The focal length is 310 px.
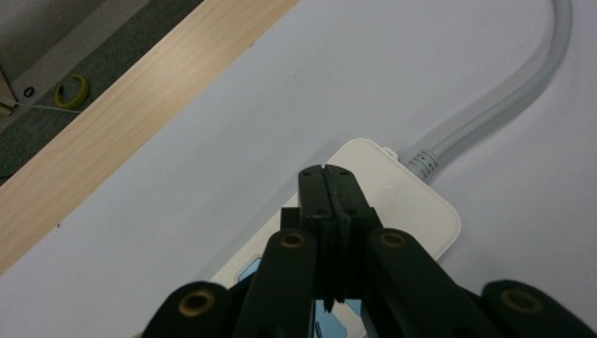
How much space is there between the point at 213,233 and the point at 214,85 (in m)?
0.112

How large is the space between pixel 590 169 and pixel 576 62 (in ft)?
0.224

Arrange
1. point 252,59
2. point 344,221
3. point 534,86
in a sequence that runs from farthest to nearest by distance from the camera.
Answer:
point 252,59
point 534,86
point 344,221

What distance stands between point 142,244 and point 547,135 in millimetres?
263

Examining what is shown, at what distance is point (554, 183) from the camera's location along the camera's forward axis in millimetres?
166

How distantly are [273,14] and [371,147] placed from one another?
175mm

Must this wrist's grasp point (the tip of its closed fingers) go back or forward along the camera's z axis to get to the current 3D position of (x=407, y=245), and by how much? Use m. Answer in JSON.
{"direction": "back", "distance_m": 0.044}

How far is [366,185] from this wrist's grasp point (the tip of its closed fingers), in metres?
0.049

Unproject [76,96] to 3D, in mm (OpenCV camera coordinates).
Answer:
(-907, -298, 1239)

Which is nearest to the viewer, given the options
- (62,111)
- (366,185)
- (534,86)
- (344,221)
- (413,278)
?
(413,278)

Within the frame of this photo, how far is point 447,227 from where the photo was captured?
141mm

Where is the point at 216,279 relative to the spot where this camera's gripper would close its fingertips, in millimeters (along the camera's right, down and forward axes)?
(-53, 50, 46)

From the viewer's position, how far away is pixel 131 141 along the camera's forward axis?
0.875 ft

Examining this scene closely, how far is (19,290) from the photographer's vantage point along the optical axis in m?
0.222

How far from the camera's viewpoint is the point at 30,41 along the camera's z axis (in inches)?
56.51

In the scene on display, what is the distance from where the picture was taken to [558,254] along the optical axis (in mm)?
156

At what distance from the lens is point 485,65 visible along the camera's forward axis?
0.628 ft

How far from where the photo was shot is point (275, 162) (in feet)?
0.670

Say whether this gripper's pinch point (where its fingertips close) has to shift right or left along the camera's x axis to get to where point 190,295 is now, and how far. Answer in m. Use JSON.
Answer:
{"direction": "left", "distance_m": 0.030}

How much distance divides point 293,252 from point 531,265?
0.155 m

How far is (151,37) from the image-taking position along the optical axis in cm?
125.6

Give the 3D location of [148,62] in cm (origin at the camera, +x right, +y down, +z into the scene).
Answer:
(-14.3, -10.2, 28.9)

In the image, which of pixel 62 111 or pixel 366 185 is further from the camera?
pixel 62 111

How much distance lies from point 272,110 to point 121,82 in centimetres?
17.4

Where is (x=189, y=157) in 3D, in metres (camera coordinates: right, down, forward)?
(-0.079, -0.009, 0.221)

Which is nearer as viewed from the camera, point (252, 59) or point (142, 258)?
point (142, 258)

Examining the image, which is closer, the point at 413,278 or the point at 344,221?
the point at 413,278
